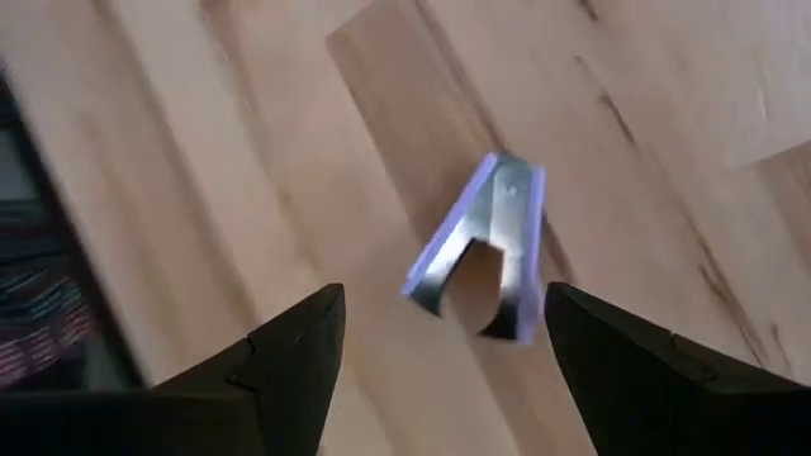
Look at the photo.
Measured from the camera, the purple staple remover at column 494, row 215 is five inches away.
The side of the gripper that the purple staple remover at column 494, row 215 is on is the right.
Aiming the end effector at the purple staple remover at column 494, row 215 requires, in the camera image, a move up.
